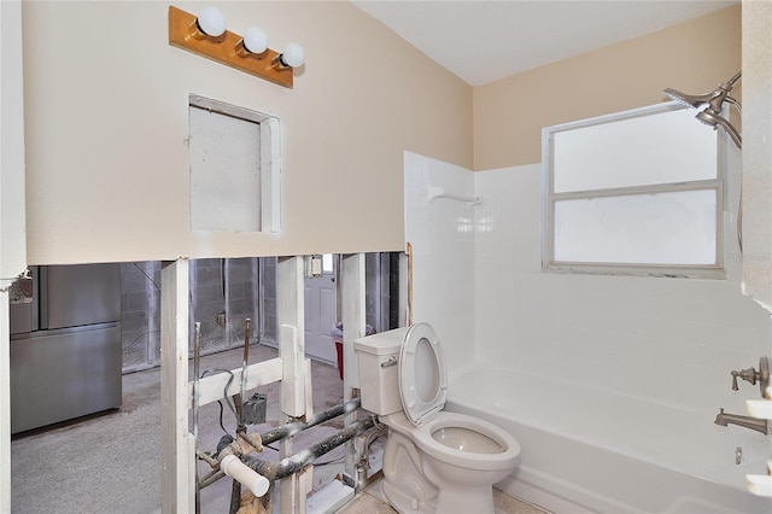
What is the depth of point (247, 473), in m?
1.316
